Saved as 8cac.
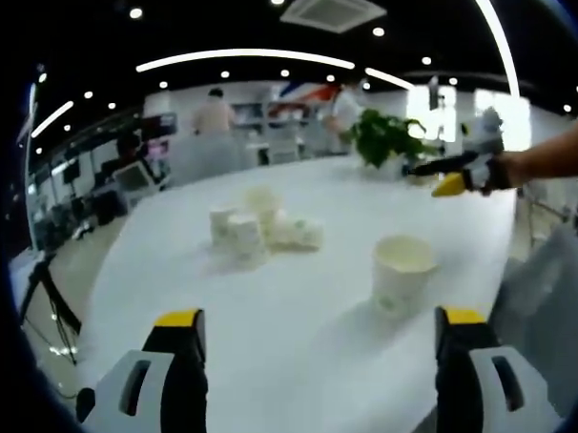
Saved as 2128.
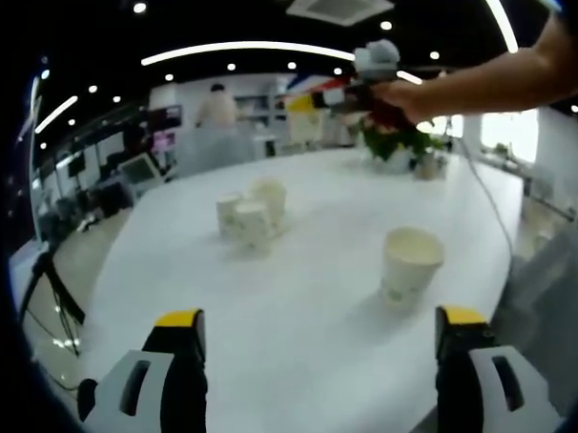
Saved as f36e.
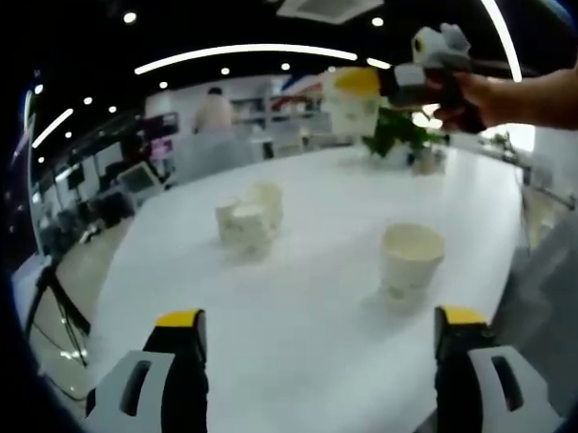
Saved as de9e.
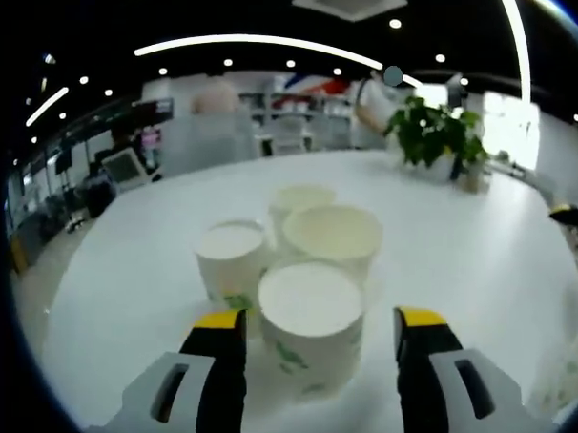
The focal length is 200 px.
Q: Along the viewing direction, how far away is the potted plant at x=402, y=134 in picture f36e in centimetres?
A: ~67 cm
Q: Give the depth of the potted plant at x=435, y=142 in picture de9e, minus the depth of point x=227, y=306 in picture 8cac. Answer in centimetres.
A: 22 cm
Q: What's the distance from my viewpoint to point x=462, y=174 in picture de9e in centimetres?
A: ~51 cm
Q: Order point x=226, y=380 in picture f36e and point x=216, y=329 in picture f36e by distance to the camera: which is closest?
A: Point x=226, y=380 in picture f36e
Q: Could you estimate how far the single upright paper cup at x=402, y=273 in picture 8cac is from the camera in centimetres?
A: ~17 cm
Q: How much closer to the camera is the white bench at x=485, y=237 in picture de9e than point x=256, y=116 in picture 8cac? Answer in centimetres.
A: 458 cm
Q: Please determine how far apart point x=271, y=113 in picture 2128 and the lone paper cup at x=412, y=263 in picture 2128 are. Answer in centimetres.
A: ~549 cm
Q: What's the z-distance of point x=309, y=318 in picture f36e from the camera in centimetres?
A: ~22 cm
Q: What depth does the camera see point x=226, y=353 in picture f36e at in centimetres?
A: ~19 cm
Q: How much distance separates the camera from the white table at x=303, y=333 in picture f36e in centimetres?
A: ~21 cm
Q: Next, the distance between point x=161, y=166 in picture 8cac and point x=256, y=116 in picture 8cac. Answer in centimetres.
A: ~311 cm
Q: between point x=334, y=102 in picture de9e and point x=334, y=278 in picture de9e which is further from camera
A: Point x=334, y=102 in picture de9e
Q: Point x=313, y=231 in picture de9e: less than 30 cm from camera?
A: Yes
